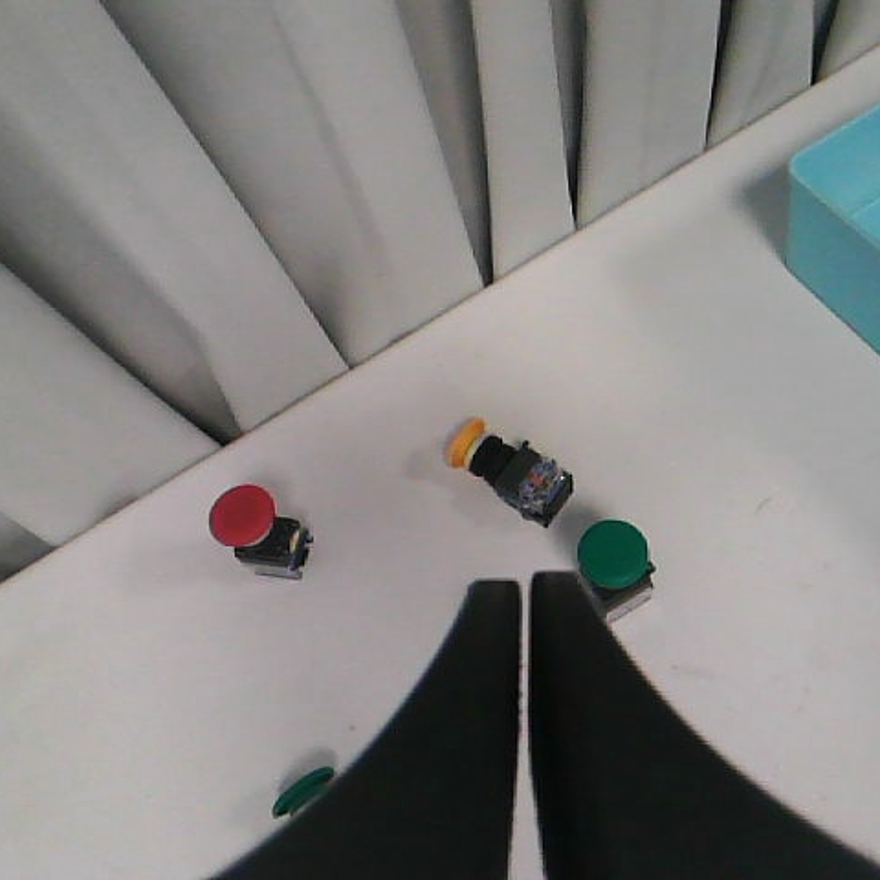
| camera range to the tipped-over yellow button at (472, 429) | 58 centimetres. |
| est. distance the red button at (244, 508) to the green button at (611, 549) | 22 centimetres. |
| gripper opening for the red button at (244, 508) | 4 centimetres. |
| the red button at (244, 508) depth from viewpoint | 53 centimetres. |
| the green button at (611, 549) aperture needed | 4 centimetres. |
